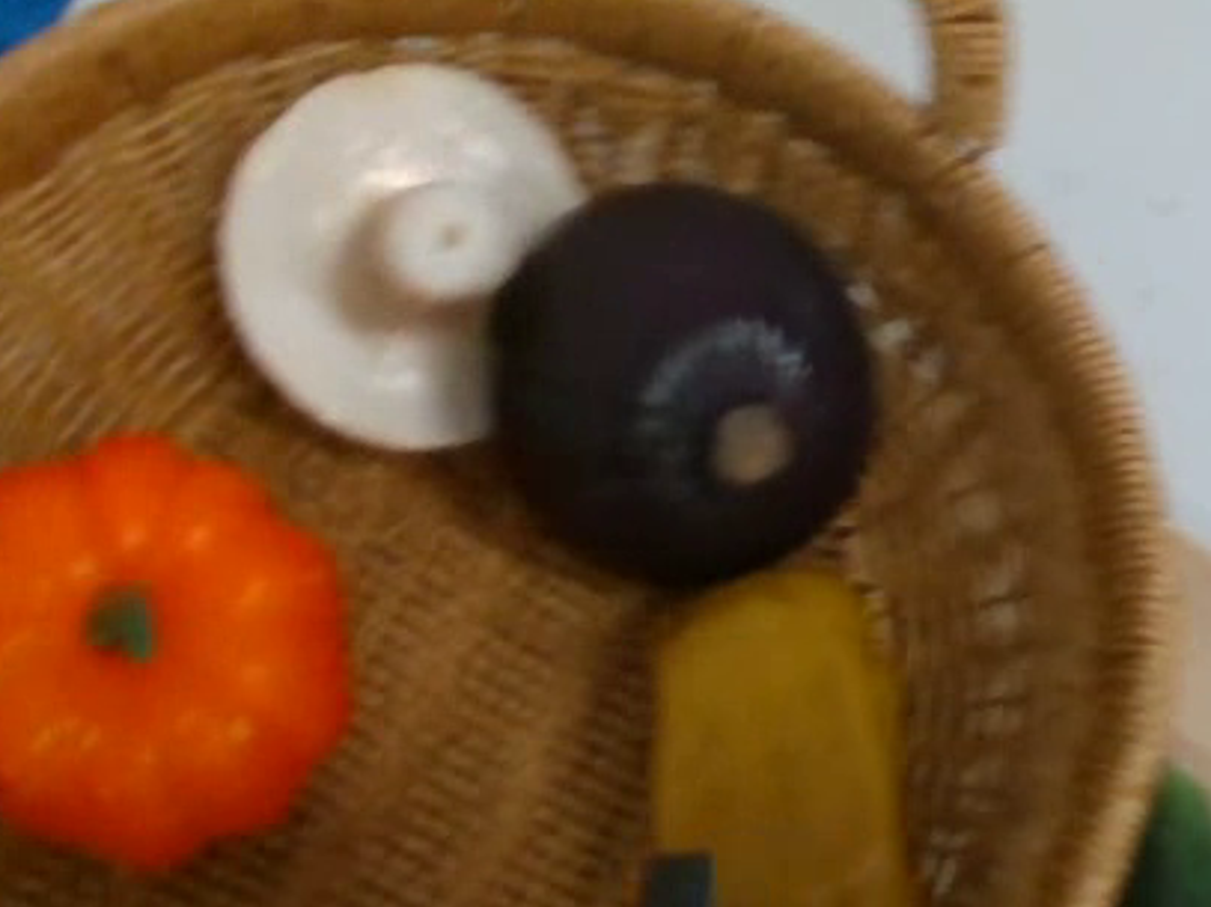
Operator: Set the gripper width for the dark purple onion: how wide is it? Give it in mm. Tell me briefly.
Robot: For the dark purple onion, the width is 78 mm.
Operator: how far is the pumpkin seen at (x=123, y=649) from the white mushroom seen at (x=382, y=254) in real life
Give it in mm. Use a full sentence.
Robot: The segment joining the white mushroom and the pumpkin has a length of 91 mm.
